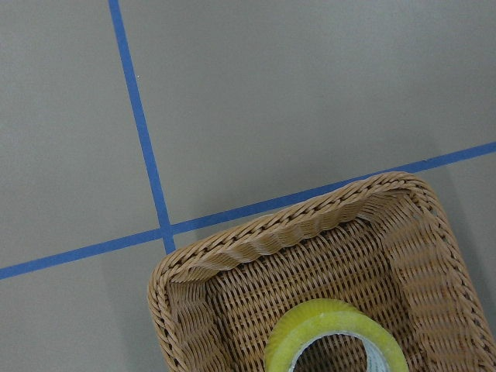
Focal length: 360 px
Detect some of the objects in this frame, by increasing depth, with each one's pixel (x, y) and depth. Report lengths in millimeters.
- yellow tape roll: [309, 322]; 286 mm
- brown wicker basket: [384, 245]; 340 mm

